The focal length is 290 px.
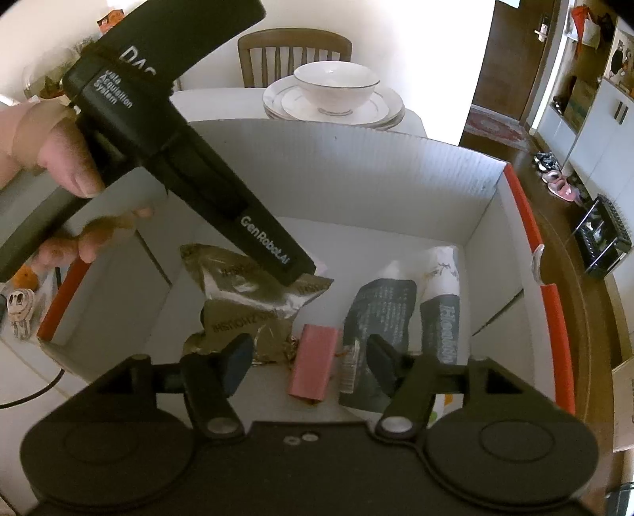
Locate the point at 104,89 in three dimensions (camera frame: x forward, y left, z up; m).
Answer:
(0.065, 0.067, 0.059)

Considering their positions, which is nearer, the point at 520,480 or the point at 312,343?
the point at 520,480

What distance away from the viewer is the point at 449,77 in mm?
857

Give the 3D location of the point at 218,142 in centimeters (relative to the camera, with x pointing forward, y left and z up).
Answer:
(23.0, 7.9, 11.0)

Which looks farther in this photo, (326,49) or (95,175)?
(326,49)

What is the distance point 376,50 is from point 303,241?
100.9 centimetres

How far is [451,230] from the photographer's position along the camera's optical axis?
0.257 m

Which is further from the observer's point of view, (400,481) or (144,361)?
(144,361)

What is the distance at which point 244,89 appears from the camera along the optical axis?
499 mm

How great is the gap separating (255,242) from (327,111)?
31.2cm

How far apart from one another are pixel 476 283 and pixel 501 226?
0.059 m

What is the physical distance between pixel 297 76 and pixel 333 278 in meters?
0.270

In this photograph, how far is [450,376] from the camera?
7.9 centimetres

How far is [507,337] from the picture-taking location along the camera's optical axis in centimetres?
15.9

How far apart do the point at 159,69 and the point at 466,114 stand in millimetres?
1259

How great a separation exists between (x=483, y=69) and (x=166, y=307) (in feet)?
9.483

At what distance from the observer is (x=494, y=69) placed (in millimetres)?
1765

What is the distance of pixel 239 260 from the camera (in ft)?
0.590

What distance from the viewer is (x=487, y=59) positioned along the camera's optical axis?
5.605 feet

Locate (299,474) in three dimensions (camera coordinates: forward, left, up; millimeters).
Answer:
(42, 2, -35)

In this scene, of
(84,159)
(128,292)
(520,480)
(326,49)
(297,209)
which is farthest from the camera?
(326,49)

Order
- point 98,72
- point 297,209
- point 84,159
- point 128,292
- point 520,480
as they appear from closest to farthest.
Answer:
point 520,480, point 98,72, point 84,159, point 128,292, point 297,209

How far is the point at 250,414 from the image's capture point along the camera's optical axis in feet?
0.619
